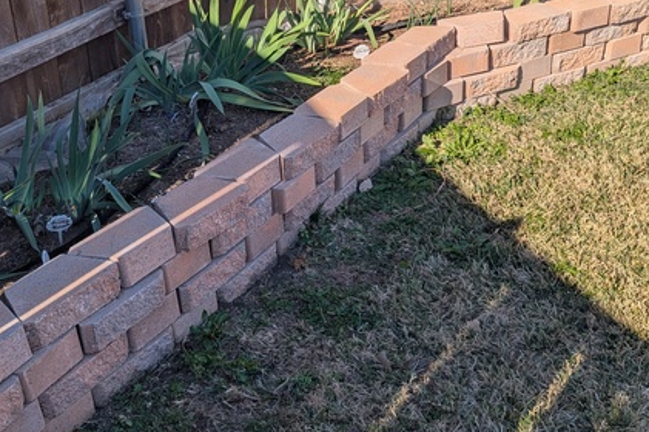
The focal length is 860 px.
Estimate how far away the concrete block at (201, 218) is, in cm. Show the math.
Edges: (171, 227), (248, 188)
Physical span ≈ 26.4 cm
Span in pixels = √((248 − 171)² + (227 − 188)²) = 86 px
Distance from the camera = focal length × physical span ÷ span in pixels = 860 × 26.4 ÷ 86 = 264.0 cm
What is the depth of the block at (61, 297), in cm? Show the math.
Edges: (19, 321), (112, 261)
Physical span ≈ 28.6 cm
Span in pixels = √((112 − 19)² + (321 − 261)²) = 111 px
Distance from the camera = focal length × physical span ÷ span in pixels = 860 × 28.6 ÷ 111 = 221.6 cm
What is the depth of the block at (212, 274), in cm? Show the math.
Edges: (180, 311), (245, 258)
Physical span ≈ 25.7 cm
Span in pixels = √((245 − 180)² + (311 − 258)²) = 84 px
Distance from the camera = focal length × physical span ÷ span in pixels = 860 × 25.7 ÷ 84 = 263.1 cm
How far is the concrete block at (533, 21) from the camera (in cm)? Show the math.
Edges: (507, 27), (570, 12)
Physical span ≈ 28.6 cm
Span in pixels = √((570 − 507)² + (27 − 12)²) = 65 px
Distance from the camera = focal length × physical span ÷ span in pixels = 860 × 28.6 ÷ 65 = 378.4 cm
